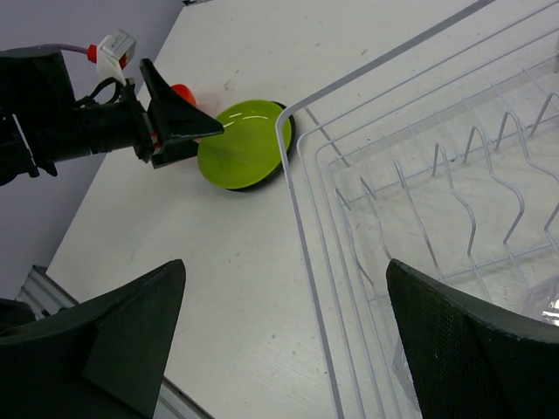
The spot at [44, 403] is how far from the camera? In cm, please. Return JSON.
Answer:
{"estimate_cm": 6.4}
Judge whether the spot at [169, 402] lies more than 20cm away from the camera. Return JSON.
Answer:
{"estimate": true}
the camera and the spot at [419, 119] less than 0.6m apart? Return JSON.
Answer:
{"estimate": true}
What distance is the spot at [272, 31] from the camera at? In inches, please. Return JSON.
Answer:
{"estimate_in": 24.0}
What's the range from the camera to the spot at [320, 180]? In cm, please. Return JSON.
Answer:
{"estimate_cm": 42.9}
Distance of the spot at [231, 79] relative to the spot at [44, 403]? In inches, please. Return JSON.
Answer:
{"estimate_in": 24.6}
